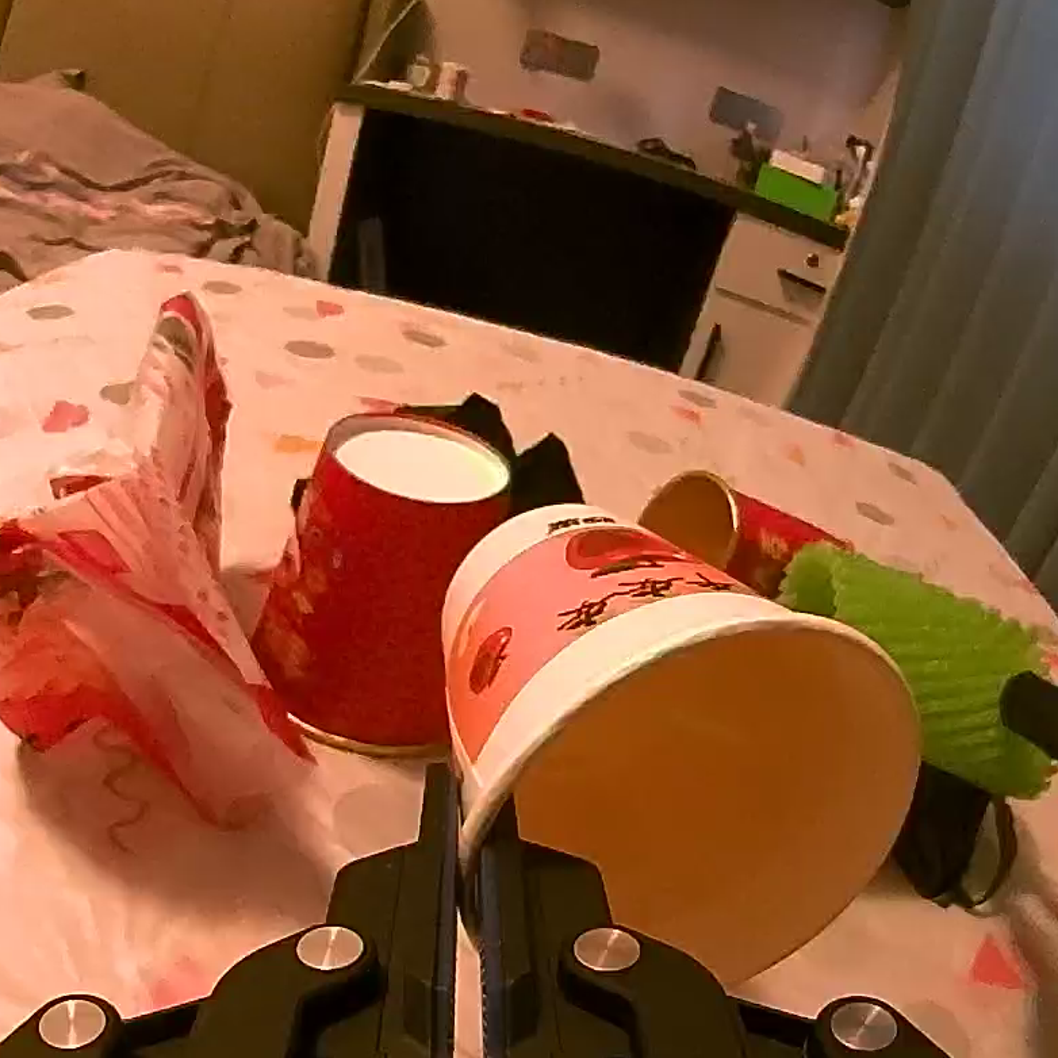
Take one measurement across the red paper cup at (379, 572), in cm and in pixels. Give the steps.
Actual size ≈ 10.0 cm
Edges: (334, 745), (421, 417)
Apparent size = sqrt((421 - 334)^2 + (745 - 417)^2) = 339 px
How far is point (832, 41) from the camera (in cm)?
149.7
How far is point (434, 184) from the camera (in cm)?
152.4
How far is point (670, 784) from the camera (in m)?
0.146
